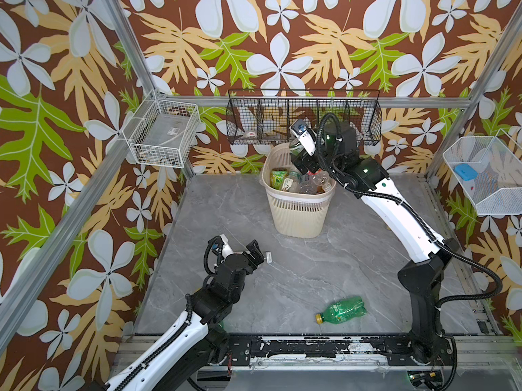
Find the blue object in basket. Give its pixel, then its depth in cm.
(464, 171), 87.4 cm
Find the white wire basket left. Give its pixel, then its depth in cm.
(162, 132), 87.0 cm
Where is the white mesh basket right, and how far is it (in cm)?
(496, 177), 83.4 cm
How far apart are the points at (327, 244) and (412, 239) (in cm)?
51.3
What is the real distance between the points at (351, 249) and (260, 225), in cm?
38.5
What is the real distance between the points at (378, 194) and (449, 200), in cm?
78.3
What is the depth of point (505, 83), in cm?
81.5
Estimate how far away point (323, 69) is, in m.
0.867
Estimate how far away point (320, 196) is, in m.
0.777
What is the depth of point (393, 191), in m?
0.527
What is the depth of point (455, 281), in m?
0.904
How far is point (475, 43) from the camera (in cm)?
80.7
